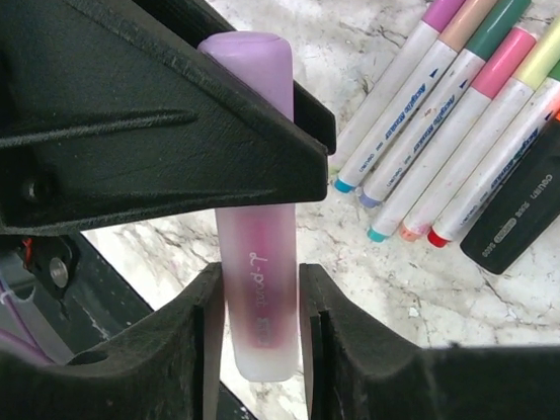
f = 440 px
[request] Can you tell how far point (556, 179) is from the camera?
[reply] around 18.7 centimetres
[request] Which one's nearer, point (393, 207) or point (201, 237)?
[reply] point (393, 207)
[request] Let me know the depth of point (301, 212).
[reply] around 27.9 centimetres
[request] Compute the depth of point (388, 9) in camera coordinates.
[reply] around 23.0 centimetres
